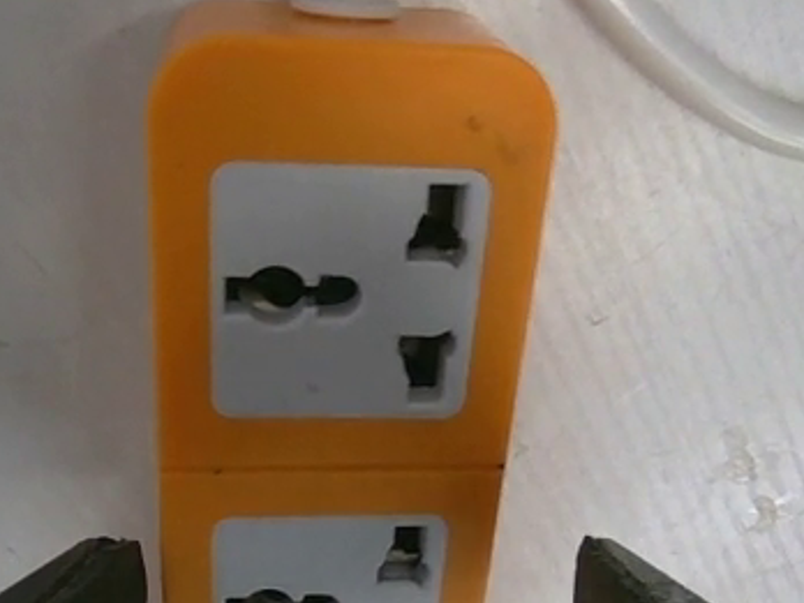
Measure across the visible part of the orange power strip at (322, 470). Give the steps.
Actual size: about 4.7 cm
Edge pixels: (158, 470), (504, 470)
Size in pixels = 504 - 158 = 346 px
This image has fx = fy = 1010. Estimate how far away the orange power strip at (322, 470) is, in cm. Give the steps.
Distance = focal length * actual size / size in pixels = 1010 * 4.7 / 346 = 13.7 cm
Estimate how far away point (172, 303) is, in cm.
12.3
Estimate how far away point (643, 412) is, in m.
0.17
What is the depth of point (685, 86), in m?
0.14
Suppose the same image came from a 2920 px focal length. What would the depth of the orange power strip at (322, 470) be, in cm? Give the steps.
Distance = focal length * actual size / size in pixels = 2920 * 4.7 / 346 = 39.7 cm
